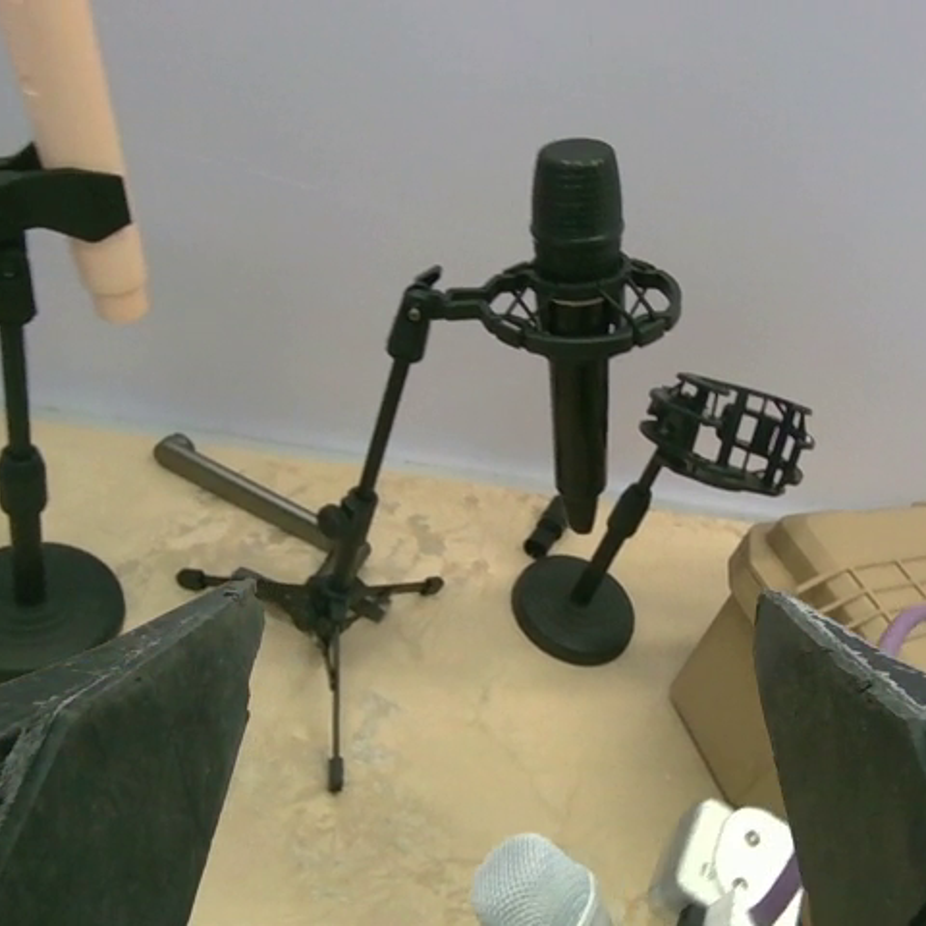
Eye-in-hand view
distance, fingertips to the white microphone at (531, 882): 23 cm
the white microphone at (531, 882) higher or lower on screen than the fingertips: lower
